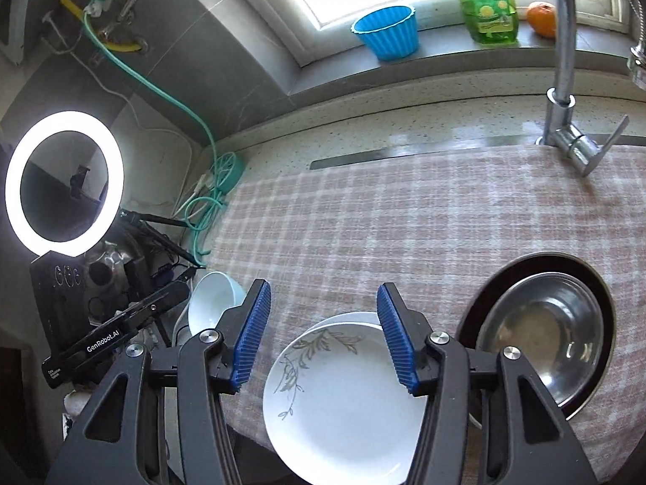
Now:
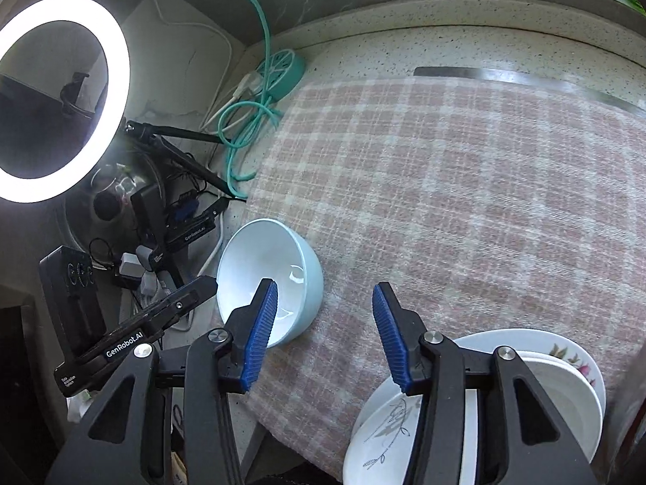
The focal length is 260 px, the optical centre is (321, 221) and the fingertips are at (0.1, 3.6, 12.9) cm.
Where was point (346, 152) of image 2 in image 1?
[263, 229]
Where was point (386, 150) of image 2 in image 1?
[284, 225]
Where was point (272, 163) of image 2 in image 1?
[221, 240]
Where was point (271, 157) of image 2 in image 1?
[220, 236]
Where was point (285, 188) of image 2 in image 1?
[230, 256]
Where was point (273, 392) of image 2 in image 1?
[247, 403]
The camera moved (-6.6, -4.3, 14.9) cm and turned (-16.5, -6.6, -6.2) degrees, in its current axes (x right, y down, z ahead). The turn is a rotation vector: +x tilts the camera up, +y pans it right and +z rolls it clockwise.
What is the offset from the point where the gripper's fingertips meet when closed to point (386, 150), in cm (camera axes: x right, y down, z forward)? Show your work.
Match in image 1: (284, 225)
Lens distortion: small
With the camera's turn undone = (284, 225) rotated by (16.5, 6.6, 6.2) degrees = (317, 146)
Parallax in x = 317 − 386 = -69 px
Pixels from centre = 317 − 321 = -4 px
Depth = (focal length × move right − pixels from centre × move ahead) ÷ parallax = (260 × (-6.6) − (-4) × 14.9) ÷ (-69) = (-1716 − (-59.6)) ÷ (-69) = -1656.4 ÷ (-69) = 24.0 cm
Right of the camera ≈ 6.3 cm
Down from the camera ≈ -6.8 cm
Offset = (right, down, depth) − fingertips = (6.3, -6.8, 24.0) − (0.1, 3.6, 12.9) = (6.2, -10.4, 11.1) cm
If I closed now, would that point be between the fingertips? no
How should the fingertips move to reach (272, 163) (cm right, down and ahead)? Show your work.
Match in image 1: (221, 240)
Lens distortion: too large to triangulate
Estimated depth ≈ 31.0 cm
Right of the camera ≈ -6.0 cm
Down from the camera ≈ -7.0 cm
Offset = (right, down, depth) − fingertips = (-6.0, -7.0, 31.0) − (0.1, 3.6, 12.9) = (-6.1, -10.6, 18.1) cm
If I closed now, would that point be between the fingertips? no
